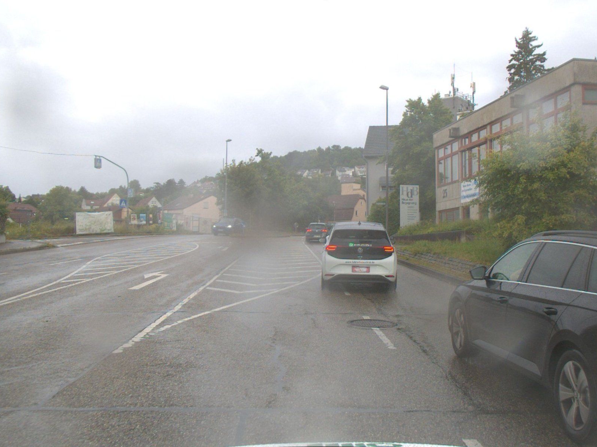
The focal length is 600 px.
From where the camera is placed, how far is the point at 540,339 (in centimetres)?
491

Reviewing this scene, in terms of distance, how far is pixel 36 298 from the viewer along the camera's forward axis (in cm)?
1217

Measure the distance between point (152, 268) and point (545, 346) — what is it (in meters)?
16.0

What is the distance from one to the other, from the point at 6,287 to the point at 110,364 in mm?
8986

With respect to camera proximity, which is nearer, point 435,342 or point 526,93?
point 435,342

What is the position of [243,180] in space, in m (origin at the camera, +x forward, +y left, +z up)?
(69.67, 6.38, 4.75)

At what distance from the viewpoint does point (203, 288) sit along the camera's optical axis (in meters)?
13.8

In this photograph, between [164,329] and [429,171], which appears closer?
[164,329]

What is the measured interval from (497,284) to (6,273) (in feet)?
53.0

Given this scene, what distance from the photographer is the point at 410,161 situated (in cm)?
4249

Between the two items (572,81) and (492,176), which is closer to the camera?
(492,176)

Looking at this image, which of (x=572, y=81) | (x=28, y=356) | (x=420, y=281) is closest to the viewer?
(x=28, y=356)

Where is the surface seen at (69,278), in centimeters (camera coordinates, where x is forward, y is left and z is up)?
(1641, 611, -141)

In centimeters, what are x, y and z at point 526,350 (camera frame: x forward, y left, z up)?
(540, -207, -110)

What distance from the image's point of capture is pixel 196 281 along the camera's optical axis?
15.4m

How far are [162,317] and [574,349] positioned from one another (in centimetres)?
675

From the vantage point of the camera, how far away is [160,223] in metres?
59.0

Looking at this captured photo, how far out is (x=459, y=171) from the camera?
35626 mm

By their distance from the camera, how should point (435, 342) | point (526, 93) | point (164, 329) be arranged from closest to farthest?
1. point (435, 342)
2. point (164, 329)
3. point (526, 93)

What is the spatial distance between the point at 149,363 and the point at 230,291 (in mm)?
6502

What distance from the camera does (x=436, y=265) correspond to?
19.7 metres

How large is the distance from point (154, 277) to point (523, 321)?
12.5 m

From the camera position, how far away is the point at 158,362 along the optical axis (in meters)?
6.61
